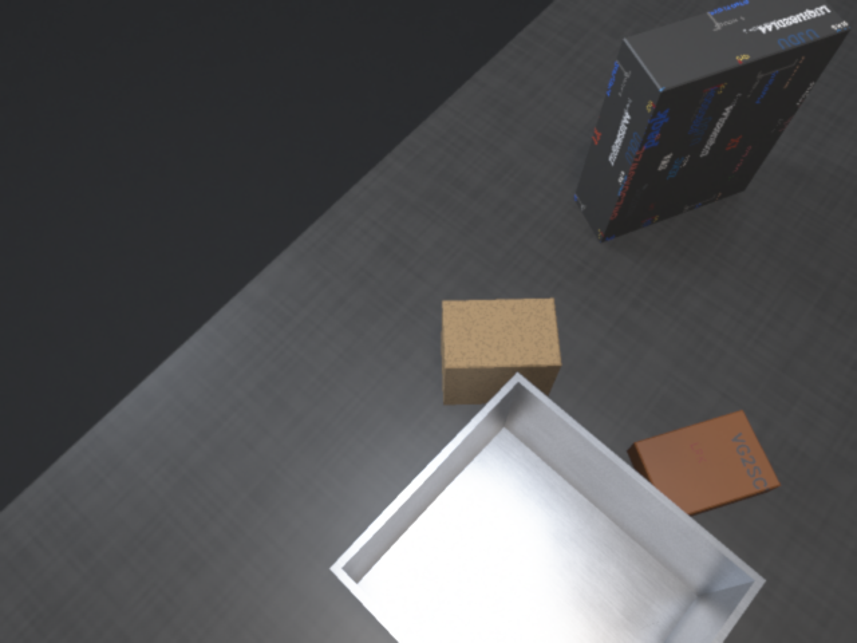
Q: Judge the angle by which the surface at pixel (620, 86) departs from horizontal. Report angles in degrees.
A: 90
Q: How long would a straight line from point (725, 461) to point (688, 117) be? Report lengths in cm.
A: 19.2
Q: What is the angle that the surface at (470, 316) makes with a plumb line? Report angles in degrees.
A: 90
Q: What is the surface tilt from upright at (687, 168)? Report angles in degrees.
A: 0
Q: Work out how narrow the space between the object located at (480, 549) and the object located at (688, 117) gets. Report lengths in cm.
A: 14.4
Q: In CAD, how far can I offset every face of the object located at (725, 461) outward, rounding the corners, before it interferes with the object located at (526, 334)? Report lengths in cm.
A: 5.5
